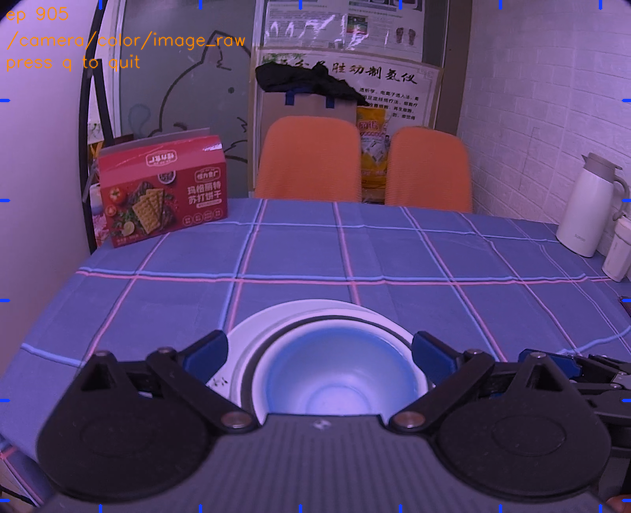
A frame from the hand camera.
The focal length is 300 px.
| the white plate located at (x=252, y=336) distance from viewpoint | 22 cm |
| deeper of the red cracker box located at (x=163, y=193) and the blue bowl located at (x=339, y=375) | the red cracker box |
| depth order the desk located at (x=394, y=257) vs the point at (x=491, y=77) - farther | the point at (x=491, y=77) |
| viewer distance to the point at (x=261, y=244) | 45 cm |
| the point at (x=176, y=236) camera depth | 45 cm |
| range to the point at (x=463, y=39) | 107 cm |
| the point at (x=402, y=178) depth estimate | 102 cm |
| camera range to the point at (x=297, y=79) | 107 cm |
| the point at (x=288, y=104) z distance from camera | 111 cm |
